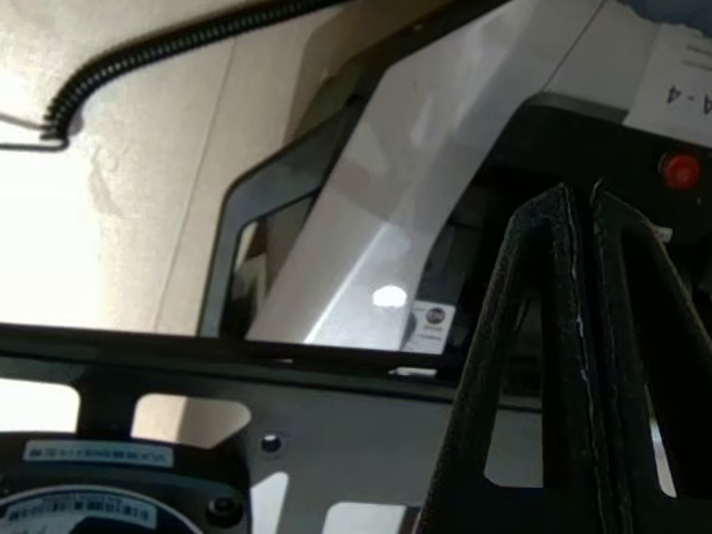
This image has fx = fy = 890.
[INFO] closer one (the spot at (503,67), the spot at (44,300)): The spot at (503,67).
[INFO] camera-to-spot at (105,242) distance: 91 cm.
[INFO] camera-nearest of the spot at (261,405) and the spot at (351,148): The spot at (261,405).
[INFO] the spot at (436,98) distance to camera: 60 cm.
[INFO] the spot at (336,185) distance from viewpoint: 62 cm.
